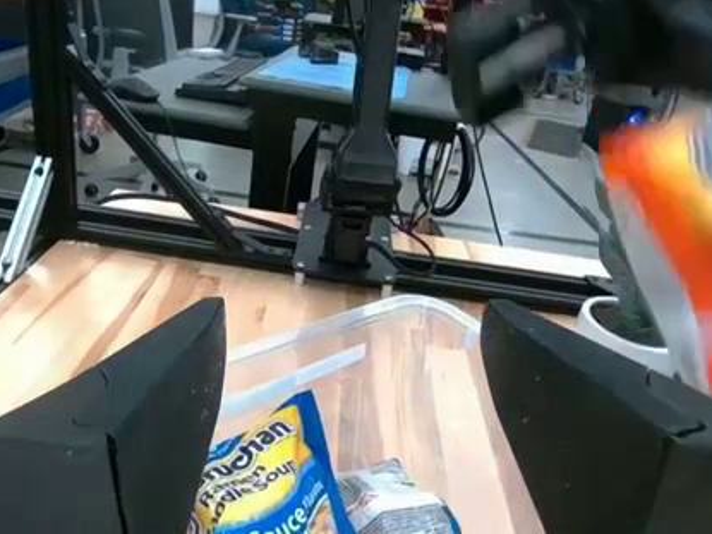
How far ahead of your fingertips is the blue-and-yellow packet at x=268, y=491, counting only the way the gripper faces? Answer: Approximately 0.107 meters.
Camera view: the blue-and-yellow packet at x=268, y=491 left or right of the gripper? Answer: Left.
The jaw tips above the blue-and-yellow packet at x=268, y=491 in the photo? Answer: Yes.
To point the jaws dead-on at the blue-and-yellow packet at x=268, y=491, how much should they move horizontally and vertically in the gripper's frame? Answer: Left 0.028 meters and down 0.154 meters.
